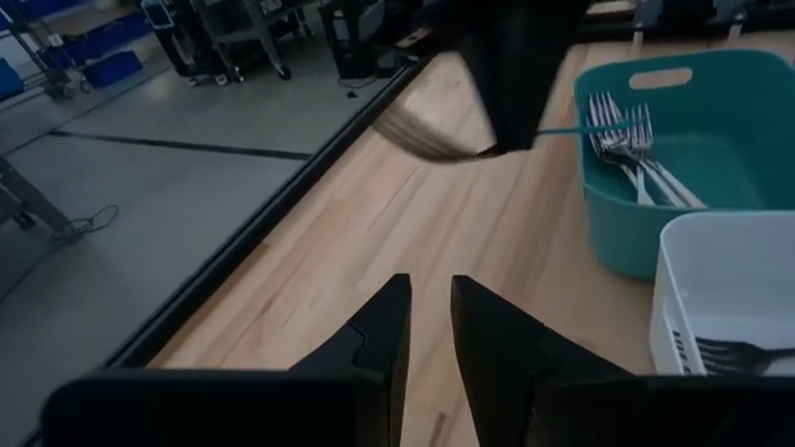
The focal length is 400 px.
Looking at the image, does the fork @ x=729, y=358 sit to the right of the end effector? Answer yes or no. yes
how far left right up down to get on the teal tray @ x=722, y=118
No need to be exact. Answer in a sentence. Jog 28 centimetres right and 2 centimetres up.
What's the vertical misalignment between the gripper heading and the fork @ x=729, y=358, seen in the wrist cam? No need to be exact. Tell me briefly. 10 centimetres down relative to the gripper axis.
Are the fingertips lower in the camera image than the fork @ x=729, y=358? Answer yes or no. No.
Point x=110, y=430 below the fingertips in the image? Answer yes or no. Yes.
